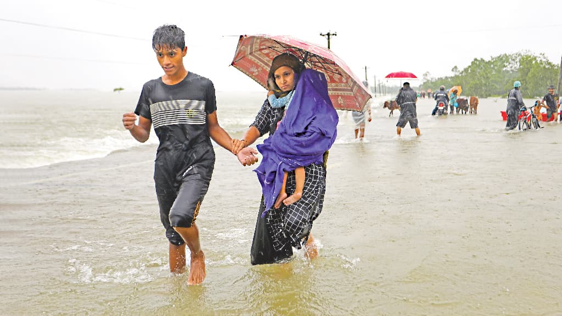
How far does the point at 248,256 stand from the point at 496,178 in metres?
5.28

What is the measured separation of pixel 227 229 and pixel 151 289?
1.80 meters

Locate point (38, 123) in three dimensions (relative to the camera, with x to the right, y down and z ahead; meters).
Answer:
(-18.62, -2.64, 35.97)

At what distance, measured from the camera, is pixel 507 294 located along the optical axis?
136 inches

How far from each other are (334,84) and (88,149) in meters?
13.1

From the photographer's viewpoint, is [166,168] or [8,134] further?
[8,134]

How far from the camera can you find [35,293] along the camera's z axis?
3.65 metres

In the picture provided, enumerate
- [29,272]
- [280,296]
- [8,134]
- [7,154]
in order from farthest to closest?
[8,134]
[7,154]
[29,272]
[280,296]

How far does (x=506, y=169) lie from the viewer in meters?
8.66

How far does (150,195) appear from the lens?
7.44 metres

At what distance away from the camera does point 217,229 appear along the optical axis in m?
5.40

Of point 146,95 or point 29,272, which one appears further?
point 29,272

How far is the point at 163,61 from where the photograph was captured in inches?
134

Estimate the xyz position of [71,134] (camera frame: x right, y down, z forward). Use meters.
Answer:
(-10.79, -1.23, 24.06)

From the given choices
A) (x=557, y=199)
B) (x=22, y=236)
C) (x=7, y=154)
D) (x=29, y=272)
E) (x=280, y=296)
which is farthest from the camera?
(x=7, y=154)

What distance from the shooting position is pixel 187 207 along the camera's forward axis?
334cm

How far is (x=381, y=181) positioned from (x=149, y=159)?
22.0 ft

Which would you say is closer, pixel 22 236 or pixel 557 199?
pixel 22 236

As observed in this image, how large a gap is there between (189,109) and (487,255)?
9.74 feet

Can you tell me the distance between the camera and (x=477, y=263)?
4.10 meters

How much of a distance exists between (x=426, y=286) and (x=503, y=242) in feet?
4.81

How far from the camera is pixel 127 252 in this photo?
4633 mm

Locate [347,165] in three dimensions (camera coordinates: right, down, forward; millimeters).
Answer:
(1402, 157, 9922)
